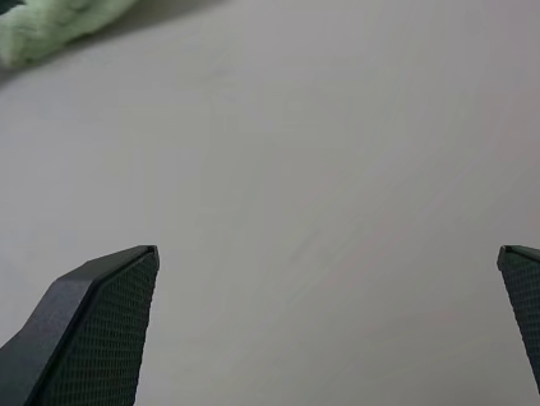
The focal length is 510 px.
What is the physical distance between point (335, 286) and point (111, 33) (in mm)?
269

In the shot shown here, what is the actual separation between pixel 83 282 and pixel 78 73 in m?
0.287

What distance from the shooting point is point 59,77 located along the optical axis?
330 millimetres

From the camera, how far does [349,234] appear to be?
0.612 feet

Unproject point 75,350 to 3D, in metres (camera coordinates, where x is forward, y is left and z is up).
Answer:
(0.065, 0.025, -0.019)

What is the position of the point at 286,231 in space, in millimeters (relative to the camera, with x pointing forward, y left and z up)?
(195, -6, -11)

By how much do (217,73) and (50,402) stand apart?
0.816 feet

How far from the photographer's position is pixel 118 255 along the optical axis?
0.094 m

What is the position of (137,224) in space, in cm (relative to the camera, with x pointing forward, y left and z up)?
(22.2, 5.8, -0.9)

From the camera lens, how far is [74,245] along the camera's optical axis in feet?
0.735

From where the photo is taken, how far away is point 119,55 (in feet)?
1.084

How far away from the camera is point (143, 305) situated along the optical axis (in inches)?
3.69

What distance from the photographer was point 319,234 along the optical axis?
190mm

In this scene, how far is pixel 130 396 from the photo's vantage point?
3.36 inches

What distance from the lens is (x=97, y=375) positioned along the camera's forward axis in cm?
7.1
